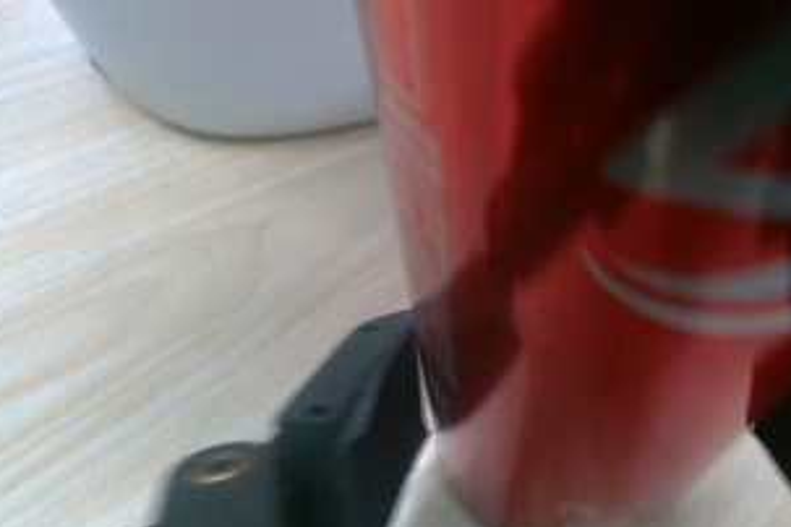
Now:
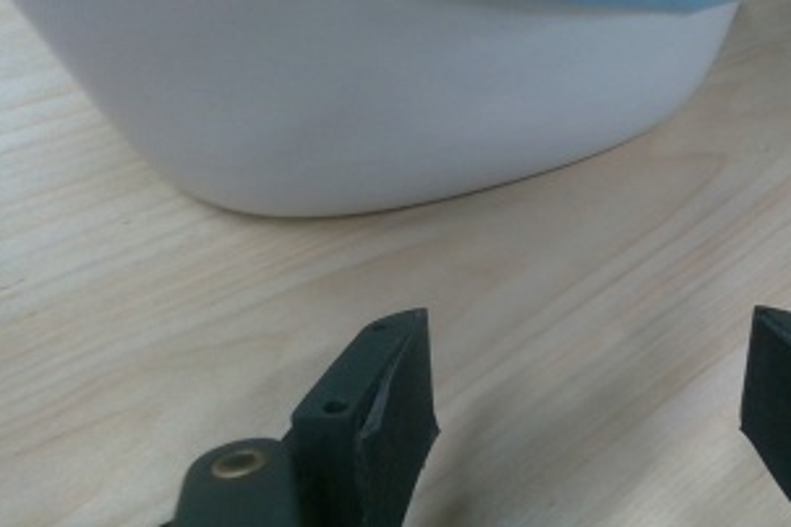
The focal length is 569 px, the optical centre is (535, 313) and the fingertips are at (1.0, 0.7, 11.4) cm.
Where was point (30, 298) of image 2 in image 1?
[34, 212]
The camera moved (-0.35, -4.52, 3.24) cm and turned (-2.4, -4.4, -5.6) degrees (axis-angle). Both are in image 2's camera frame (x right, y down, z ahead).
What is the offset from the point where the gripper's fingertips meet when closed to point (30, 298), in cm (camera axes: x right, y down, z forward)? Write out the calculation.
Same point in image 1: (34, 212)
Lens distortion: small
Without the rotation = (34, 212) rotated by (2.4, 4.4, 5.6) degrees = (115, 150)
Shift in y = 150 - 298 = -148 px
Pixels from centre = 150 - 313 = -163 px
Depth = (focal length * move down - pixels from centre * move ahead) / shift = (569 * (-4.52) - (-163) * 3.24) / (-148) = (-2571.88 - (-528.12)) / (-148) = -2043.76 / (-148) = 13.8 cm
Right of the camera: about -12.4 cm
Down from the camera: about -0.4 cm
From the fingertips = (right, down, depth) - fingertips = (-12.4, -0.4, 13.8) - (1.0, 0.7, 11.4) = (-13.4, -1.1, 2.4) cm
Between the fingers? no
